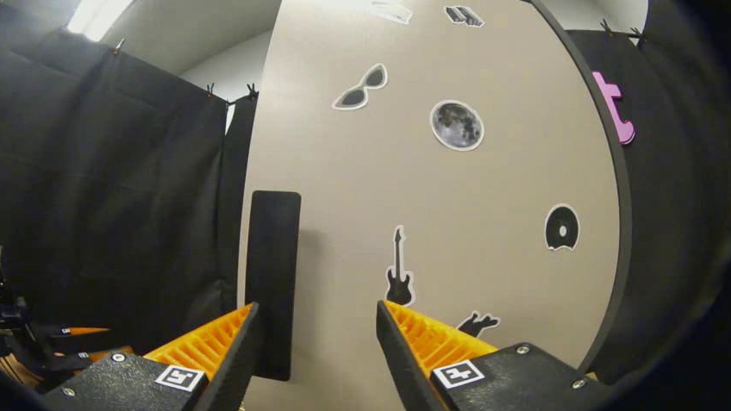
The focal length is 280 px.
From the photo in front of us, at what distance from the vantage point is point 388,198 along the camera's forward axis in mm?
192

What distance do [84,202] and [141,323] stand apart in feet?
1.331

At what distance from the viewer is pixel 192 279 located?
71.5 cm

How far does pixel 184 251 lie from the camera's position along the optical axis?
712mm

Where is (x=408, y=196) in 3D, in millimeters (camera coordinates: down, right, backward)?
(-7, 30, -192)

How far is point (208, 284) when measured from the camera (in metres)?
0.756

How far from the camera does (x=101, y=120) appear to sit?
48.1 cm

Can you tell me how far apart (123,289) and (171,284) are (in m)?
0.168

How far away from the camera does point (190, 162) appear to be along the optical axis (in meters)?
0.767

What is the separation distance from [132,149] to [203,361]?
84.5cm

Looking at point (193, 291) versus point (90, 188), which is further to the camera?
point (193, 291)

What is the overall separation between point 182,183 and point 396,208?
2.658 ft

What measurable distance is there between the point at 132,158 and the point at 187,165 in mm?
198

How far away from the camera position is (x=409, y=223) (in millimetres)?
191

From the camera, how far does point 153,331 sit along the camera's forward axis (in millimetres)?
535

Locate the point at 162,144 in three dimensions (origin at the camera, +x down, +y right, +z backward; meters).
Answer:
(-0.213, -0.646, -0.691)

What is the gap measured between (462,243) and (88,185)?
818 mm

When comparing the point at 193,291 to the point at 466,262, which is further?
the point at 193,291

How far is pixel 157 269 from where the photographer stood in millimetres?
619

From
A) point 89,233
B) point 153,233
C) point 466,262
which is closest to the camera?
point 466,262

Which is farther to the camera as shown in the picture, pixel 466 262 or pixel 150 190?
pixel 150 190

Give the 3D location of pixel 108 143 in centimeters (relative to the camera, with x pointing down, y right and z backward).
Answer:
(-18.3, -72.2, -51.0)

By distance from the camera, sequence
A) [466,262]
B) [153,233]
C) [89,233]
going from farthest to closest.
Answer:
[153,233] → [89,233] → [466,262]
